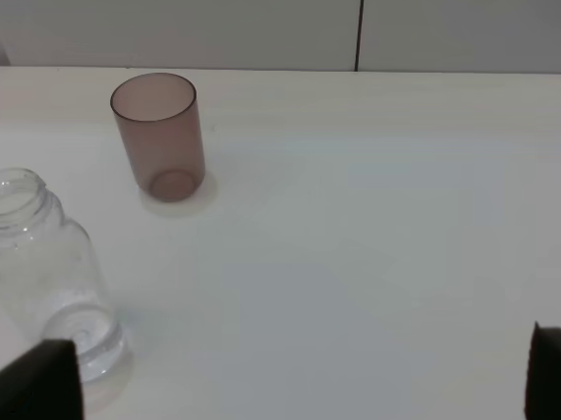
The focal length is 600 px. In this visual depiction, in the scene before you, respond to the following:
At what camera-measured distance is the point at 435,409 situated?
39.7 centimetres

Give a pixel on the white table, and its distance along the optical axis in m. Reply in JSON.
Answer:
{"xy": [383, 268], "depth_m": 0.482}

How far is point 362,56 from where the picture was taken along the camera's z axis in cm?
68.6

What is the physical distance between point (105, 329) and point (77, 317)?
0.113 feet

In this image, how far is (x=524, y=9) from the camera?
634 millimetres

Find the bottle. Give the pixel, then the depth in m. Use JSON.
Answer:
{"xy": [44, 268], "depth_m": 0.355}

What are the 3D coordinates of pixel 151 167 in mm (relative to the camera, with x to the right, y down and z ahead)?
(-109, -36, 511)

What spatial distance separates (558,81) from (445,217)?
0.881ft

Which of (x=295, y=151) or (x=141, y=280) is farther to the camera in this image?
(x=295, y=151)

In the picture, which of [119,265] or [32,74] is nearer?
[119,265]

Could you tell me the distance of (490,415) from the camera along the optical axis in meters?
0.393

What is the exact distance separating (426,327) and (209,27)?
1.363 ft

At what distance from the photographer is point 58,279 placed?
0.363 meters

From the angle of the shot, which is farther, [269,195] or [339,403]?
[269,195]

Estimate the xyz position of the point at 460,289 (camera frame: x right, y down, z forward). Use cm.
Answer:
(13.9, 6.2, 46.4)

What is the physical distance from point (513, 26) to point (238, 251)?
398 mm

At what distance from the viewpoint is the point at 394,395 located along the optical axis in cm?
40.5

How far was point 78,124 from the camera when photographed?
0.637 metres

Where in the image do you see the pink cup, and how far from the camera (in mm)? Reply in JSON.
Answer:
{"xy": [160, 137], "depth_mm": 487}

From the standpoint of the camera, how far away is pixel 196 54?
699 millimetres
